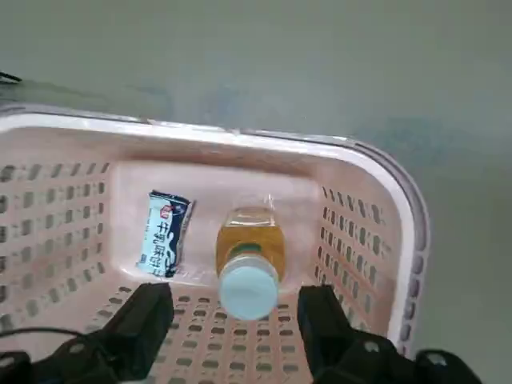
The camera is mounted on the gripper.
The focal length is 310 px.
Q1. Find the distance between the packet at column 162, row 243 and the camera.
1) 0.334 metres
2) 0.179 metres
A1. 1) 0.334 metres

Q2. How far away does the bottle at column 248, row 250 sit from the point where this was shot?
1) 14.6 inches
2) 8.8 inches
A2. 2) 8.8 inches

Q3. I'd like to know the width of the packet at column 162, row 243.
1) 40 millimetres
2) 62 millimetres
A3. 1) 40 millimetres

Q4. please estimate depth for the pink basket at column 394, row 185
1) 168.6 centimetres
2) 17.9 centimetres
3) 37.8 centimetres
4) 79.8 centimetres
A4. 2) 17.9 centimetres

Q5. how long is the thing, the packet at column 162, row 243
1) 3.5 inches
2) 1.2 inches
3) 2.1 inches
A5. 1) 3.5 inches

